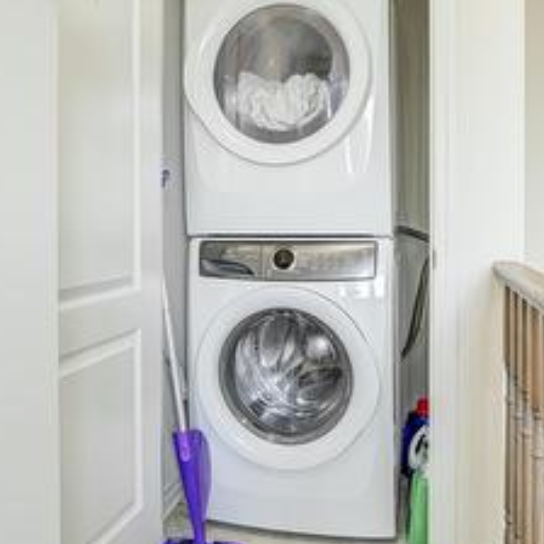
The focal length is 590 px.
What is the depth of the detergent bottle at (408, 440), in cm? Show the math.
Opposite edges: (426, 396), (401, 470)
True span ≈ 27.6 cm
Apparent span = √((426 − 401)² + (470 − 396)²) = 78 px
Distance from the camera = focal length × true span / apparent span = 590 × 27.6 / 78 = 208.8 cm
